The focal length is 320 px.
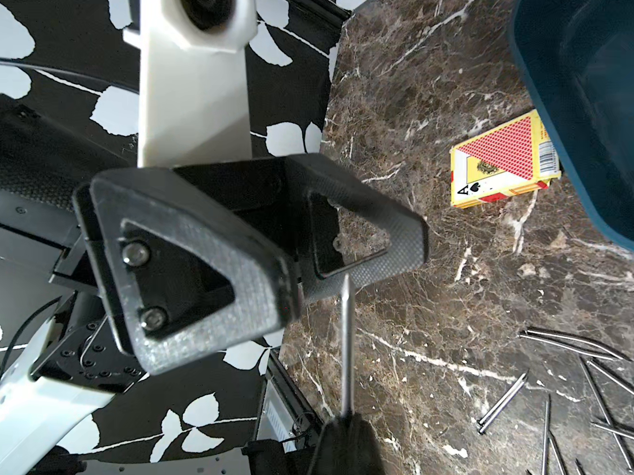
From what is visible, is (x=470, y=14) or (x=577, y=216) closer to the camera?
(x=577, y=216)

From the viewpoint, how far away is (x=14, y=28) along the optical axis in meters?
0.54

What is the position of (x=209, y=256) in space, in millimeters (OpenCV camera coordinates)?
(-26, 5, 82)

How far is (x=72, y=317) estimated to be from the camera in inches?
8.87

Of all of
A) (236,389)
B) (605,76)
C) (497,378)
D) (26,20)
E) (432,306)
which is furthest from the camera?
(236,389)

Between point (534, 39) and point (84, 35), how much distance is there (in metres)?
0.66

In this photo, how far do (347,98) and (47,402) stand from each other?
1.912 ft

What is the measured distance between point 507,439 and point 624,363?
0.12 meters

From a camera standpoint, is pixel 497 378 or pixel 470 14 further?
pixel 470 14

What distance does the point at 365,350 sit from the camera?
47.1 centimetres

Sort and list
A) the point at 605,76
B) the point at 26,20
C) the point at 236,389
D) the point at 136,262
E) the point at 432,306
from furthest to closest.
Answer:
1. the point at 236,389
2. the point at 26,20
3. the point at 432,306
4. the point at 605,76
5. the point at 136,262

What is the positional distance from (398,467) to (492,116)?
0.41 meters

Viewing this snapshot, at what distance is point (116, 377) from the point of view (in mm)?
230

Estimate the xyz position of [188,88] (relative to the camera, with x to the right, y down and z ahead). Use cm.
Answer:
(-4.9, -5.4, 13.1)

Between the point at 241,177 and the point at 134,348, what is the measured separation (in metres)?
0.07

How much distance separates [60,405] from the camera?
236mm

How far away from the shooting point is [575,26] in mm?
271

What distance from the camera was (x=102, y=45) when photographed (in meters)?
0.59

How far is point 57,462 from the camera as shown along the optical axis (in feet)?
1.13

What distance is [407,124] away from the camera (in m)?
0.46

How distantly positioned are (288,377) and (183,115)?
64.3 centimetres

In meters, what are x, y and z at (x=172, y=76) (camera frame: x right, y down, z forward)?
(-0.054, -0.056, 0.127)
